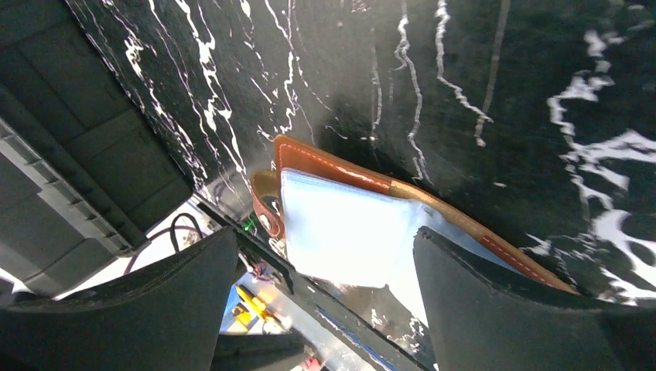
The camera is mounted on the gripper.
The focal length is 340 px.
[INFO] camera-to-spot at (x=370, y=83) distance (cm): 12.7
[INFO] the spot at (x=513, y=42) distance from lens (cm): 8.5
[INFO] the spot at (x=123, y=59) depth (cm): 31.3
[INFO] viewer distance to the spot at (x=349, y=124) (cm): 15.1
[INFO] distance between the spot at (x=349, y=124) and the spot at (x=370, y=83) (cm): 2.7
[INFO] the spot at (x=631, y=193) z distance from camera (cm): 8.9
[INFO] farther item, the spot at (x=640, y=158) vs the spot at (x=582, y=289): spot at (x=582, y=289)
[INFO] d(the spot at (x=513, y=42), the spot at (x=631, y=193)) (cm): 5.2
